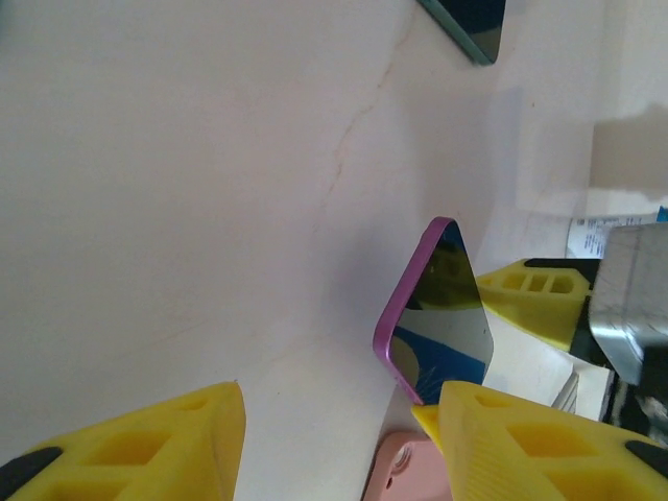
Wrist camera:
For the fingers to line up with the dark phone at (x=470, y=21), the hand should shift 0.080 m right.
